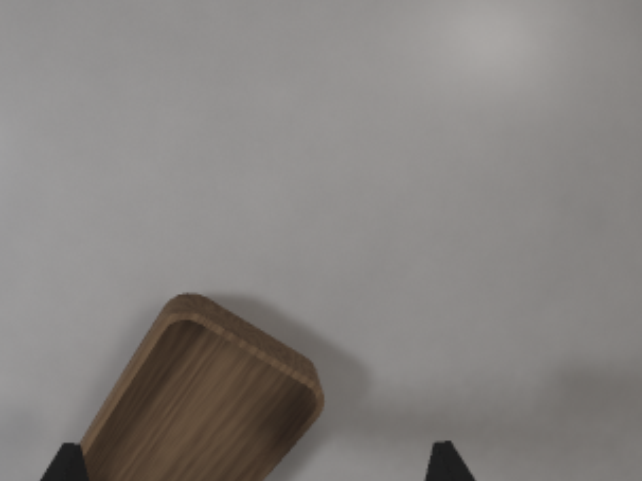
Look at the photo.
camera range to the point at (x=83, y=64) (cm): 14.6
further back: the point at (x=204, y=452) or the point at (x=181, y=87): point at (x=204, y=452)
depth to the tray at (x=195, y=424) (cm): 18.0
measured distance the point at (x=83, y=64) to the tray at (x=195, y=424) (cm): 13.5
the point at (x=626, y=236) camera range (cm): 19.3
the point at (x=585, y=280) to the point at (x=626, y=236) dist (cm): 2.7
